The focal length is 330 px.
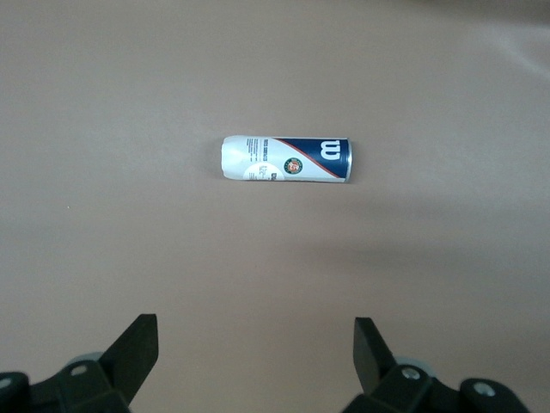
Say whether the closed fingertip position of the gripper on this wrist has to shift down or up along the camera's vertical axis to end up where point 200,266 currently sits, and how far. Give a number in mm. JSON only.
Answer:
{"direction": "down", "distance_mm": 45}

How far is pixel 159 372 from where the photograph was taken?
66.2 centimetres

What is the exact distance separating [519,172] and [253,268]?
52.6 centimetres

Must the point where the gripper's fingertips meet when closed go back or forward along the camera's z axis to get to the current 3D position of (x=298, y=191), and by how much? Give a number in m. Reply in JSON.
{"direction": "forward", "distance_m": 0.455}

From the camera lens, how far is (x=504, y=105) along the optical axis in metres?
0.60

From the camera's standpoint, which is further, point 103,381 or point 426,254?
point 426,254

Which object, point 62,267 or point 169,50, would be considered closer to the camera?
point 169,50

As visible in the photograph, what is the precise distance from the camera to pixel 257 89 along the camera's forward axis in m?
0.60

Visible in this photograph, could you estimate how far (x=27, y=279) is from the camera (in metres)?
0.64

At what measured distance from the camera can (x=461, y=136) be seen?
1.987 feet

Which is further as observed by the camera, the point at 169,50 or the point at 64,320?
the point at 64,320

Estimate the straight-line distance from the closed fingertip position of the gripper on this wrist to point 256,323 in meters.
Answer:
0.51

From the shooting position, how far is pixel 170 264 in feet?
2.08

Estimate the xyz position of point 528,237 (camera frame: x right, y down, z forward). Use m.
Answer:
(0.475, 0.051, 0.626)

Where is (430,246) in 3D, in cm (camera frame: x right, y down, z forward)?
(29.1, 6.9, 62.9)

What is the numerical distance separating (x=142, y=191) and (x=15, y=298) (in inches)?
13.11

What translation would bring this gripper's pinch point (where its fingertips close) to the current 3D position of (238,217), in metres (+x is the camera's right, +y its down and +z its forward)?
(-0.063, -0.049, 0.460)

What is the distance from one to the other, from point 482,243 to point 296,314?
0.38 m

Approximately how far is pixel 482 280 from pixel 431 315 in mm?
118

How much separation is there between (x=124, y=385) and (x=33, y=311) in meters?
0.73

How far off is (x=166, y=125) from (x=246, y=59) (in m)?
0.19

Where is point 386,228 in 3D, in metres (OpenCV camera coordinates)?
(0.204, 0.034, 0.626)

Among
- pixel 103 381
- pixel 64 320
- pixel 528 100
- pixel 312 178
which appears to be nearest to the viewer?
pixel 103 381

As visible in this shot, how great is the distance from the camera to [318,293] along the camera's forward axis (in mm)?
641

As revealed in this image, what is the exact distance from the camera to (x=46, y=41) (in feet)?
1.94

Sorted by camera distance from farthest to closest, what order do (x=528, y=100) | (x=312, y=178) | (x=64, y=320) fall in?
(x=64, y=320)
(x=528, y=100)
(x=312, y=178)

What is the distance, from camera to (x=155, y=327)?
152 millimetres
